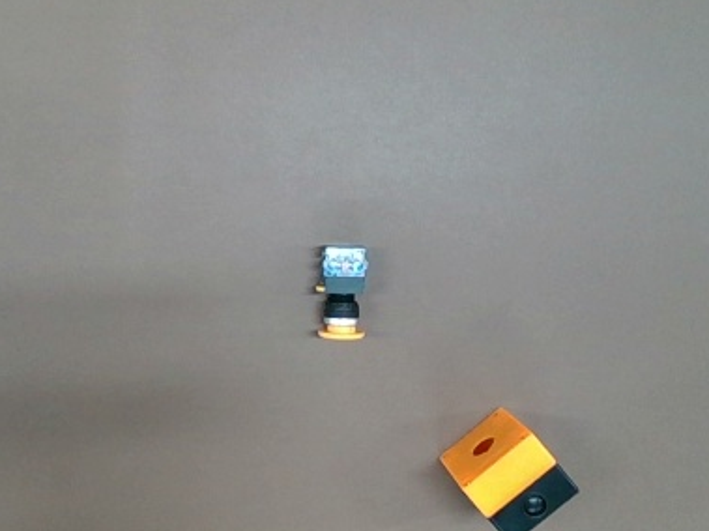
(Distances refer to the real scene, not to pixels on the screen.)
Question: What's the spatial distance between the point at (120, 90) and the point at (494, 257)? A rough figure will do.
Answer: 34 cm

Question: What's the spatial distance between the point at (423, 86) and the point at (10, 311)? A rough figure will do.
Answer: 39 cm

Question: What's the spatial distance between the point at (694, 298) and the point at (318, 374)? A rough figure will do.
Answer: 33 cm

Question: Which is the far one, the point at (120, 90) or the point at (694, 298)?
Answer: The point at (694, 298)

